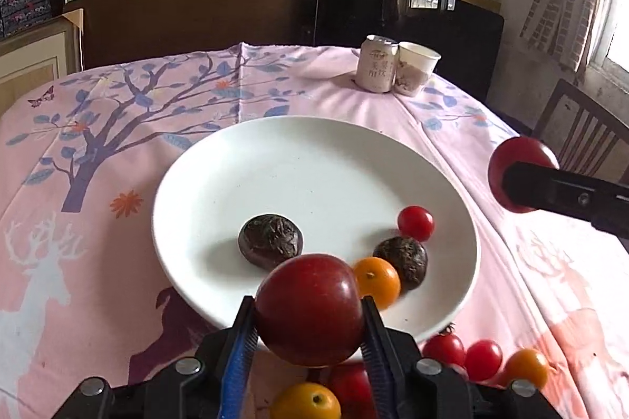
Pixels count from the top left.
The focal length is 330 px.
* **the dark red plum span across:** 36 mm
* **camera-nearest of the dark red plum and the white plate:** the dark red plum
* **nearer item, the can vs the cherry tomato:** the cherry tomato
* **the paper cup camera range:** 472 mm
